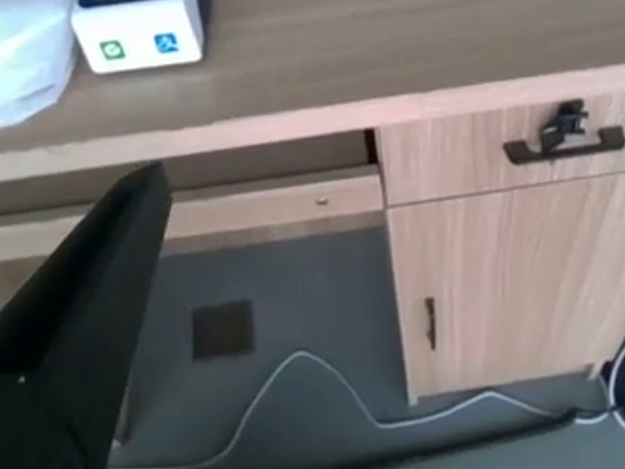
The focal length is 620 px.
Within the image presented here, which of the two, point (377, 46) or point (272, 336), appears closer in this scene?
point (377, 46)

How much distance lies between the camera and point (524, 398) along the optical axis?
3.558ft

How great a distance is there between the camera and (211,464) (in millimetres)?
1027

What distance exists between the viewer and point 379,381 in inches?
41.81

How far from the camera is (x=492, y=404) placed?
108.7 cm

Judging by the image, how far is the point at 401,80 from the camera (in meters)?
0.485

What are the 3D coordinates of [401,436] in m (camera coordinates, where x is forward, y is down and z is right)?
(1.063, 0.346, 0.158)

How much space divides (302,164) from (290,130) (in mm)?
82

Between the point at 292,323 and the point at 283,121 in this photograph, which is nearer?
the point at 283,121

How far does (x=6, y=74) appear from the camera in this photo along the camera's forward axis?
1.580ft

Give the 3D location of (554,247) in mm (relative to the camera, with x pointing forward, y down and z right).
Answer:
(676, 14, 276)

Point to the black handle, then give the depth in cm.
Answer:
[565,151], 52.7 cm

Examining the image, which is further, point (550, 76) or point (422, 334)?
point (422, 334)

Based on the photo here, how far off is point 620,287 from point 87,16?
0.684 m

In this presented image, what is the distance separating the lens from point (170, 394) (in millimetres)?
1102

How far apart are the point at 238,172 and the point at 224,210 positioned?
3.8cm

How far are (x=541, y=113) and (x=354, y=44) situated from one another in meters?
0.169

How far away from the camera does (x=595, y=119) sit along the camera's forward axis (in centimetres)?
50.7
